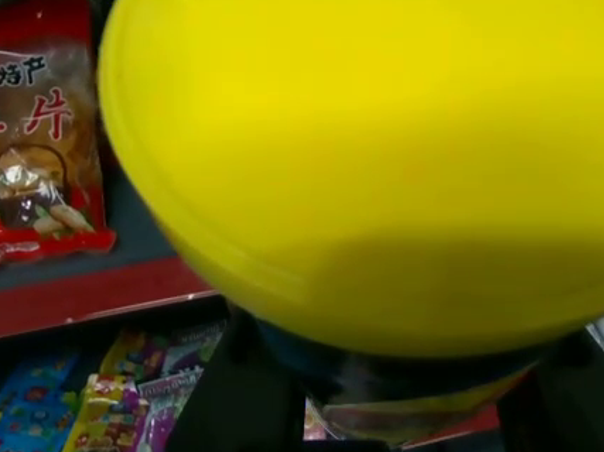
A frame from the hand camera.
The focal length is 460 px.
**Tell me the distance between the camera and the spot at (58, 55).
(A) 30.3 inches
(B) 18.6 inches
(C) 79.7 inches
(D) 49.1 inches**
B

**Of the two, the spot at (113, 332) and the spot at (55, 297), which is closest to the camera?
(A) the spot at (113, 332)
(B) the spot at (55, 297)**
B

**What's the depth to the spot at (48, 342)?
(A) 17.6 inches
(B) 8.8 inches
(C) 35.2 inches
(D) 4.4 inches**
C

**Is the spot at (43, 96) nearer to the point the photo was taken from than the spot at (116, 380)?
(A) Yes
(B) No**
A

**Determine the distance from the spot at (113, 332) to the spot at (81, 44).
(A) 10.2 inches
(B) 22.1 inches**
B

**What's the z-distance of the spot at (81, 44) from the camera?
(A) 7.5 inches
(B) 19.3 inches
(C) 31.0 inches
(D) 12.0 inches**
B

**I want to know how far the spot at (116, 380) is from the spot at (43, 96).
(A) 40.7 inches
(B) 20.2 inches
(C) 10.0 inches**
B

